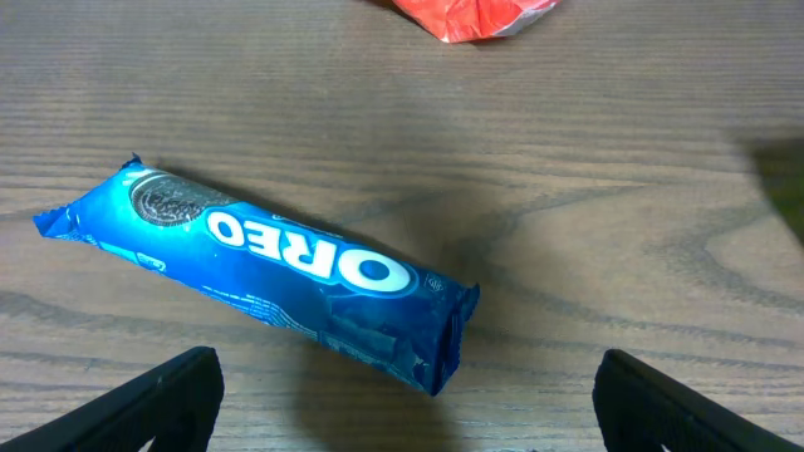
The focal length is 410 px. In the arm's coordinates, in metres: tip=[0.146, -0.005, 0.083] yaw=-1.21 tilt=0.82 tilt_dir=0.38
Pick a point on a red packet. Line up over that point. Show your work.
Red packet: pixel (461, 20)
Spot straight below the gripper: (403, 374)
Error right in the picture ≈ 0.031 m
Error up in the picture ≈ 0.196 m
Picture right, in the arm's axes = (cos(yaw), sin(yaw)) = (cos(-1.21), sin(-1.21)) = (0.353, -0.936)
Picture up, in the arm's axes = (-sin(yaw), cos(yaw)) = (0.936, 0.353)
Move = error right × picture right + error up × picture up = 0.031 × (0.353, -0.936) + 0.196 × (0.936, 0.353) = (0.194, 0.040) m
New position = tip + move = (0.146, -0.005) + (0.194, 0.040) = (0.340, 0.035) m
Length of the move = √(0.194² + 0.040²) = 0.198 m
Lined up before the move (within 0.02 m)? 0.198 ≥ 0.02, so no
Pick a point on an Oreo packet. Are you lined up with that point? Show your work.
Oreo packet: pixel (303, 278)
Spot straight below the gripper: (403, 374)
Error right in the picture ≈ -0.040 m
Error up in the picture ≈ 0.035 m
Picture right, in the arm's axes = (cos(yaw), sin(yaw)) = (cos(-1.21), sin(-1.21)) = (0.353, -0.936)
Picture up, in the arm's axes = (-sin(yaw), cos(yaw)) = (0.936, 0.353)
Move = error right × picture right + error up × picture up = -0.040 × (0.353, -0.936) + 0.035 × (0.936, 0.353) = (0.019, 0.050) m
New position = tip + move = (0.146, -0.005) + (0.019, 0.050) = (0.165, 0.045) m
Length of the move = √(0.019² + 0.050²) = 0.053 m
Lined up (within 0.02 m)? 0.053 ≥ 0.02, so no
